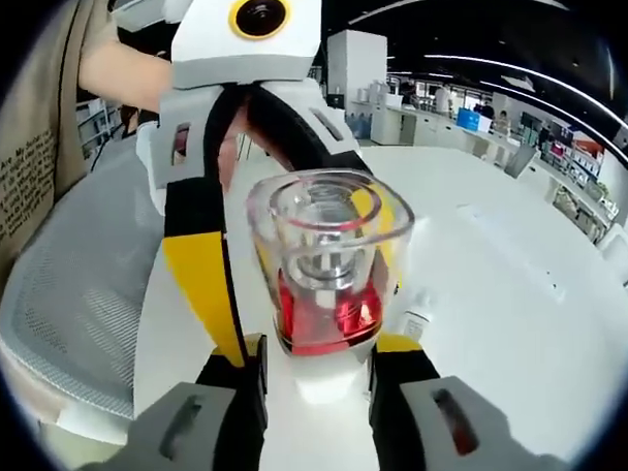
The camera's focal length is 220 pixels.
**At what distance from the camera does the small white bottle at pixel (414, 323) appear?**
approximately 16.4 cm

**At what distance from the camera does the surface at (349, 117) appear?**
approximately 396.5 cm

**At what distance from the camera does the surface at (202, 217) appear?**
approximately 6.6 cm

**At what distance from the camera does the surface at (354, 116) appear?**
approximately 389.7 cm

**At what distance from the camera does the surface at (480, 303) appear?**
approximately 19.9 cm

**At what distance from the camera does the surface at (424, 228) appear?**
approximately 32.4 cm

